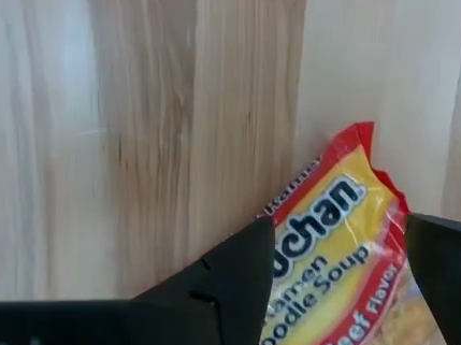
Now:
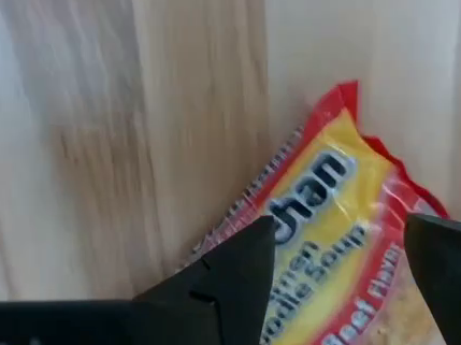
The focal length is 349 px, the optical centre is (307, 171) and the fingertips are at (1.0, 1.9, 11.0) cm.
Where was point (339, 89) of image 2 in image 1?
[356, 128]
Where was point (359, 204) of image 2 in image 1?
[365, 227]
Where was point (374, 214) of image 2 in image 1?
[377, 237]
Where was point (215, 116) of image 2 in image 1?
[248, 139]
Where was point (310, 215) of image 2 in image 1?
[323, 233]
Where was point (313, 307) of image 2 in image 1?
[316, 317]
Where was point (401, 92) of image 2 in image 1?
[406, 136]
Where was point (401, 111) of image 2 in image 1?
[405, 151]
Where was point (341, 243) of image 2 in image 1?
[347, 260]
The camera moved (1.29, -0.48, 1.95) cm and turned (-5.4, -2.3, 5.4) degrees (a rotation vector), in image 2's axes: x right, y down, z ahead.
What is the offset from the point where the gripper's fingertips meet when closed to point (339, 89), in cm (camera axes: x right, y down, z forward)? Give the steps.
Same point in image 1: (356, 128)
Lens distortion: small
Corrected for the turn = (356, 128) rotated by (5.4, 2.3, -5.4) degrees = (365, 89)
Shift in x = 365 - 339 = 26 px
Pixels from centre = 365 - 307 = 58 px
Depth = (focal length * move right - pixels from centre * move ahead) / shift = (349 * 1.29 - 58 * 1.95) / 26 = (450.21 - 113.1) / 26 = 337.11 / 26 = 13.0 cm
Right of the camera = (x - centre x) * depth / focal length = (339 - 307) * 13.0 / 349 = 1.2 cm
Down from the camera = (y - centre y) * depth / focal length = (89 - 171) * 13.0 / 349 = -3.1 cm
From the fingertips = (right, down, depth) - fingertips = (1.2, -3.1, 13.0) - (1.0, 1.9, 11.0) = (0.2, -5.0, 2.0) cm
Would the fingertips close on that exact spot? no
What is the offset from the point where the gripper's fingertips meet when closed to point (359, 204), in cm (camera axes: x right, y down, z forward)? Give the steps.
Same point in image 1: (365, 227)
Lens distortion: small
Corrected for the turn = (365, 227) rotated by (5.4, 2.3, -5.4) degrees = (382, 188)
Shift in x = 382 - 359 = 23 px
Pixels from centre = 382 - 307 = 75 px
Depth = (focal length * move right - pixels from centre * move ahead) / shift = (349 * 1.29 - 75 * 1.95) / 23 = (450.21 - 146.25) / 23 = 303.96 / 23 = 13.2 cm
Right of the camera = (x - centre x) * depth / focal length = (359 - 307) * 13.2 / 349 = 2.0 cm
Down from the camera = (y - centre y) * depth / focal length = (204 - 171) * 13.2 / 349 = 1.2 cm
From the fingertips = (right, down, depth) - fingertips = (2.0, 1.2, 13.2) - (1.0, 1.9, 11.0) = (1.0, -0.7, 2.2) cm
Would the fingertips close on that exact spot? no
